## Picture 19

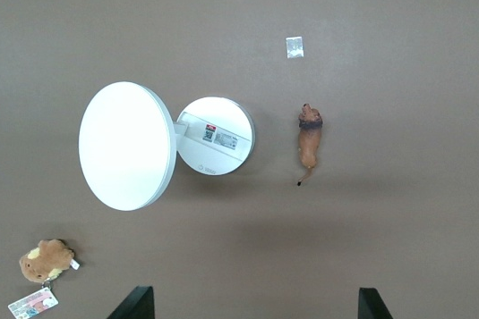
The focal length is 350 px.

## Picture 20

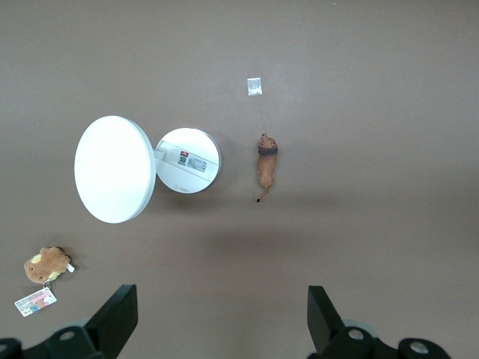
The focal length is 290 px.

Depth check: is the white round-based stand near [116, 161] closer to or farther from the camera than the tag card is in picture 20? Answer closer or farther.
Closer.
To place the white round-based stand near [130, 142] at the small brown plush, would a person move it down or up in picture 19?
Down.
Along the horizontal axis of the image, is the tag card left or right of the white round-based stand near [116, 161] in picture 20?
Left.
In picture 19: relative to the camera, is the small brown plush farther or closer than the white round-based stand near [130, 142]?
Farther.
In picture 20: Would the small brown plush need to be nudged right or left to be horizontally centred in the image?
Right.
